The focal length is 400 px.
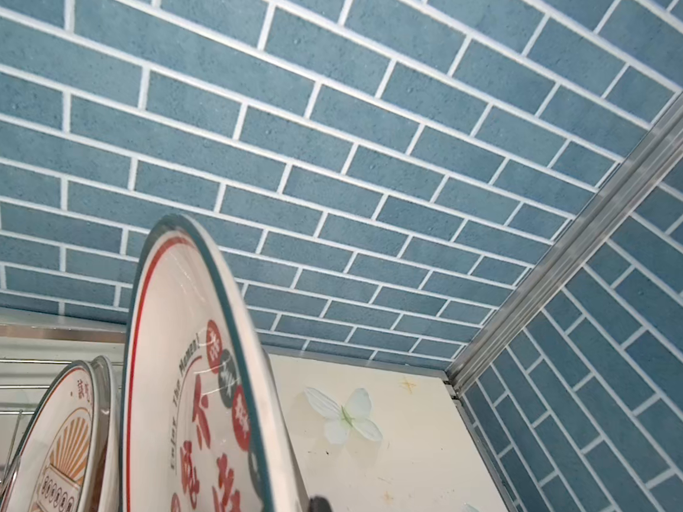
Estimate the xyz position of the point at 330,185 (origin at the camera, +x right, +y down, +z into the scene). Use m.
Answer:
(-0.015, -0.075, 0.476)

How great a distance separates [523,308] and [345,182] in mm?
372

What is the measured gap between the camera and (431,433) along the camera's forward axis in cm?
59.2

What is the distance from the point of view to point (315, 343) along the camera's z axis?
62.7cm

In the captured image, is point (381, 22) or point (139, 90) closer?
point (139, 90)

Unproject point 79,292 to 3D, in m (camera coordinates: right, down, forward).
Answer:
(-0.332, 0.044, 0.465)

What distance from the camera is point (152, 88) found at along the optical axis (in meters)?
0.368

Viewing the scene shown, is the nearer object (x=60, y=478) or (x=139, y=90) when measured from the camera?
(x=60, y=478)

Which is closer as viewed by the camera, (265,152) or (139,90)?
(139,90)

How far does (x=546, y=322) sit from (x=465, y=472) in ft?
0.825

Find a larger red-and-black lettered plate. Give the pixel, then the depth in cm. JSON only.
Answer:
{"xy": [199, 441], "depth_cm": 14.2}

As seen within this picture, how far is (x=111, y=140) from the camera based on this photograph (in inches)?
14.98

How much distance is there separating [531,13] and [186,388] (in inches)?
18.00

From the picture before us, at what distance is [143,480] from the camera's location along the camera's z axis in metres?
0.183

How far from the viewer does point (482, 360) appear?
720 millimetres

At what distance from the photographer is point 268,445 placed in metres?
0.069

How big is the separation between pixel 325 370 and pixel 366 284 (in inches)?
5.32

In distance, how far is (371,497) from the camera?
462 millimetres
